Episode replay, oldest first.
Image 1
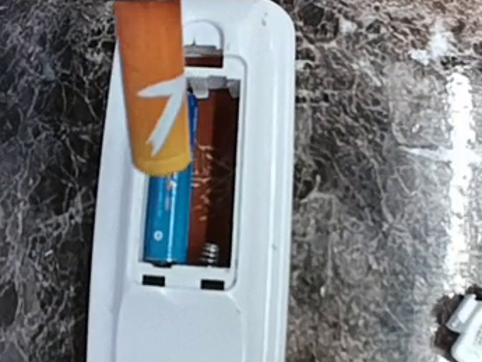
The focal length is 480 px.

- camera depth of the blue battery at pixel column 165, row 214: 4.4 in
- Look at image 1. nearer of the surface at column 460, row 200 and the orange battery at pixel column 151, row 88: The orange battery at pixel column 151, row 88
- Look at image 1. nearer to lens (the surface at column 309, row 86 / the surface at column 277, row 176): The surface at column 277, row 176
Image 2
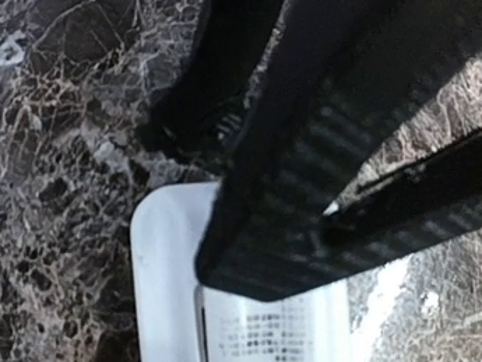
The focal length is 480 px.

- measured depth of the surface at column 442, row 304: 5.1 in
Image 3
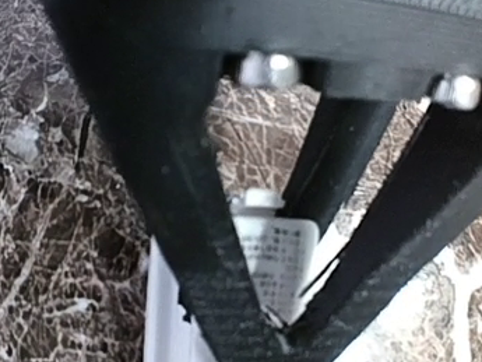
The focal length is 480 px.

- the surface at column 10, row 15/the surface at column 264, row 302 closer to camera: The surface at column 264, row 302
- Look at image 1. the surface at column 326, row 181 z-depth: 5.2 in
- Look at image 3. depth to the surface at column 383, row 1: 1.5 in
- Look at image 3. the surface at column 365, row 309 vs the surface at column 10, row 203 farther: The surface at column 10, row 203
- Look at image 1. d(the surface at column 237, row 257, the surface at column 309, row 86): 2.3 in
